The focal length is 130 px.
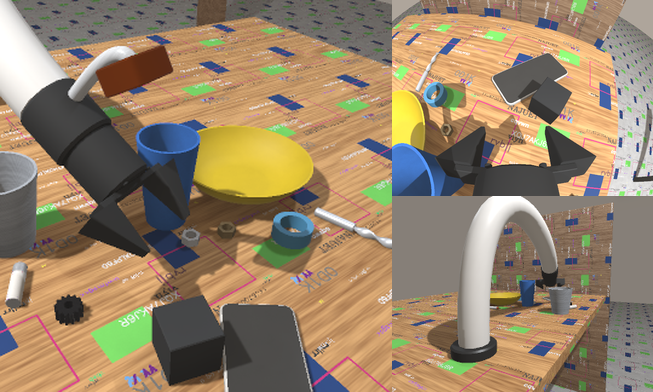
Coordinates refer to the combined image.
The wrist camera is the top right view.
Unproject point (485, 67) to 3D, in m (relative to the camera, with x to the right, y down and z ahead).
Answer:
(-0.079, -0.066, 0.263)

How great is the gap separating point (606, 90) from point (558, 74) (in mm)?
131

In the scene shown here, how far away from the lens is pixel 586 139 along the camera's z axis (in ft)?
0.679

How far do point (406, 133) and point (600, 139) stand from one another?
1.234 feet

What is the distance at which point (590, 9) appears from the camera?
34.0 cm

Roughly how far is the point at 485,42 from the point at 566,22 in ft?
1.094

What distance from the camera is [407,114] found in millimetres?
186

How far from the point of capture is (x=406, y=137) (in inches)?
6.62

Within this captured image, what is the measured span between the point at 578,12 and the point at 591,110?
14.54 inches

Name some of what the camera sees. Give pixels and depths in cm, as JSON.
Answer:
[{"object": "bowl", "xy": [394, 127], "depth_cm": 17.0}, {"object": "phone", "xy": [527, 77], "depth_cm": 24.8}, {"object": "cup", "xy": [416, 180], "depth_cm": 9.9}, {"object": "nut", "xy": [444, 128], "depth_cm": 18.9}, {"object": "block", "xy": [549, 100], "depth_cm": 18.4}]

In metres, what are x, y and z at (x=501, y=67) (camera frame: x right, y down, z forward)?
(-0.043, -0.064, 0.265)

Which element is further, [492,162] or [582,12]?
[582,12]

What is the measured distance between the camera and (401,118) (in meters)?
0.182

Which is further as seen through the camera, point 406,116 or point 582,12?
point 582,12

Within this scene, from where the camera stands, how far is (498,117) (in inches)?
8.46

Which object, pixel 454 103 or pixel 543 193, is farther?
pixel 454 103

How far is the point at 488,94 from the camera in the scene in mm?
233

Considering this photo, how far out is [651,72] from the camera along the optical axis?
5.140ft
